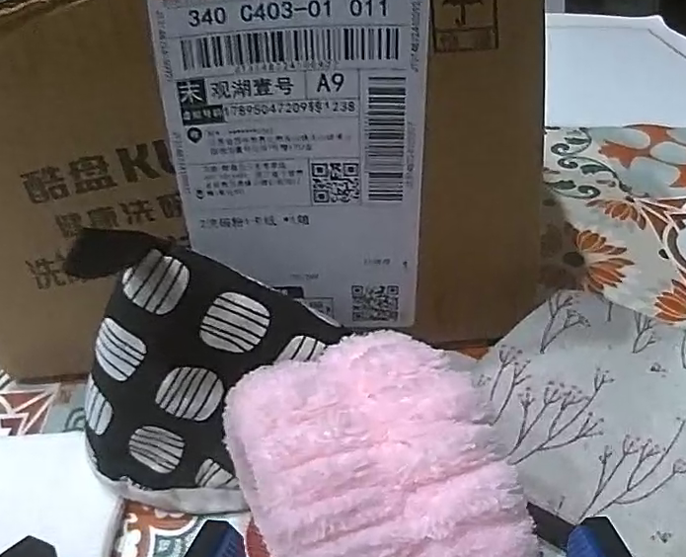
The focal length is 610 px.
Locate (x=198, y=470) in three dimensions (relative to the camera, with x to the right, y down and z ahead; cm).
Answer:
(-4.4, 5.7, 17.4)

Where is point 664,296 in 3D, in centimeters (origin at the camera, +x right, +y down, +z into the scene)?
(13.1, 0.4, 22.5)

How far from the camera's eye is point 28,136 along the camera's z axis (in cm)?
17.0

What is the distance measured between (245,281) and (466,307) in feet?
0.26

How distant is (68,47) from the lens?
0.501 ft

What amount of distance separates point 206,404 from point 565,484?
0.10 metres

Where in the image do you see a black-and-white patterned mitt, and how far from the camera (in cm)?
[188,369], 16.2 cm

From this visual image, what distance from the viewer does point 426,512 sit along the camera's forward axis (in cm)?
10.5

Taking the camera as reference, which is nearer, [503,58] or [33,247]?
[503,58]

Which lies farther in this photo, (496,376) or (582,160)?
(582,160)

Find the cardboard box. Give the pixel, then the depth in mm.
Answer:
[237, 162], 175 mm

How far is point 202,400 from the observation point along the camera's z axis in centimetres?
16.5

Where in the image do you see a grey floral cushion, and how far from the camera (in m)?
(621,419), 0.164 m

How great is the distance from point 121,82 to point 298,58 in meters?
0.05

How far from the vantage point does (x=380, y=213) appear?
0.18 metres

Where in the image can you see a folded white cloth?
[30,527]

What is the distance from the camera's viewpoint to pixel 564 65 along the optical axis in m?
0.45

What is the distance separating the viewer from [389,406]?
116mm

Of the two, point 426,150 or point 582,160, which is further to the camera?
point 582,160

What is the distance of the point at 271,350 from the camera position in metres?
0.17

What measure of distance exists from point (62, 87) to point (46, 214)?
0.05 meters
